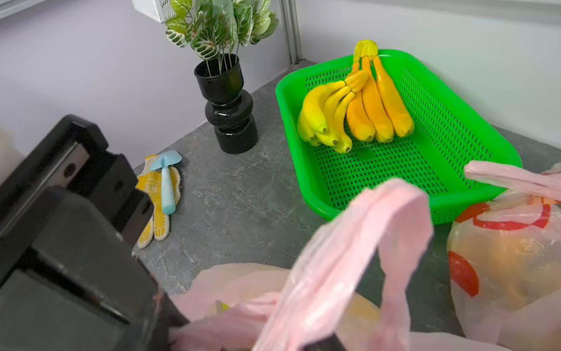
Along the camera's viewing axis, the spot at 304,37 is 86 cm out.
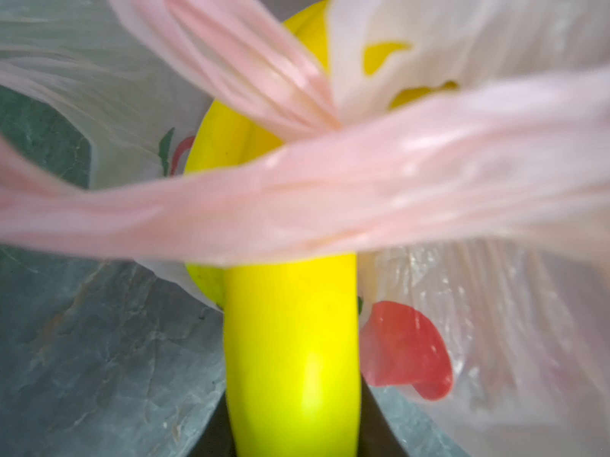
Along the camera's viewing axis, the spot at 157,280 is 15 cm out.
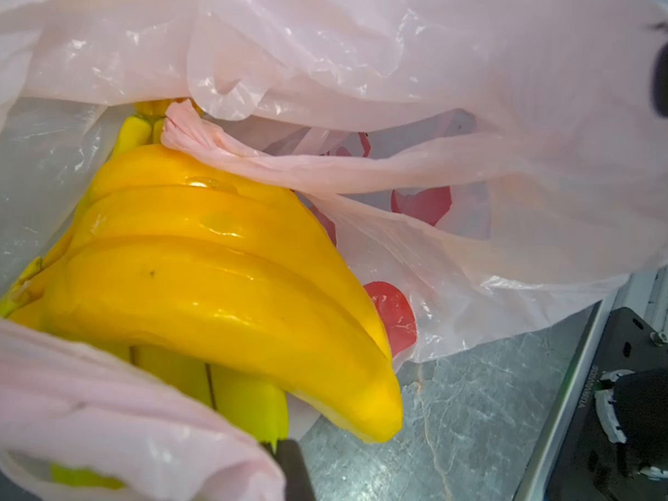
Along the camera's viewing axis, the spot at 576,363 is 35 cm out.
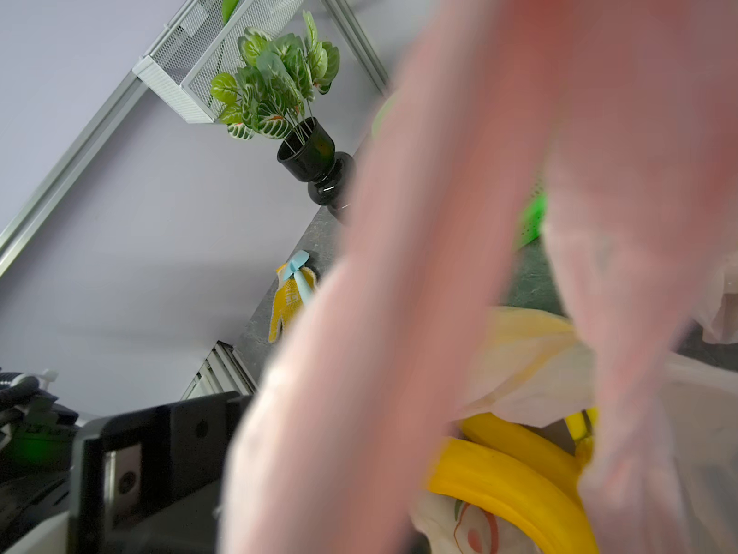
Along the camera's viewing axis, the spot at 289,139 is 52 cm out.
